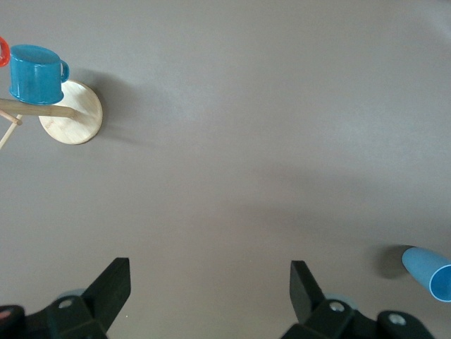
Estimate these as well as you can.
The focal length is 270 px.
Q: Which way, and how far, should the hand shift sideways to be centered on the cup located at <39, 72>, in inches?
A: 10.9 left
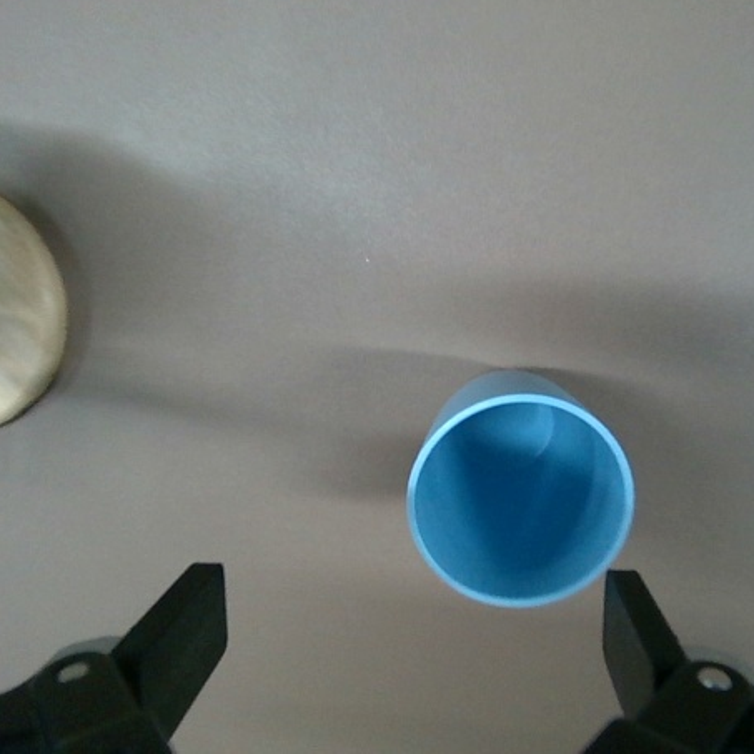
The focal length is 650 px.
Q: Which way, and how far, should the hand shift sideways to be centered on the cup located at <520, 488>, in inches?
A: 1.7 right
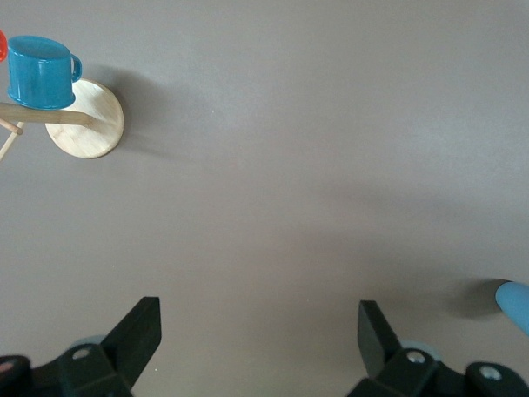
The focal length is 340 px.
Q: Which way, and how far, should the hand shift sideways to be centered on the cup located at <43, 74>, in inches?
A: 11.2 left
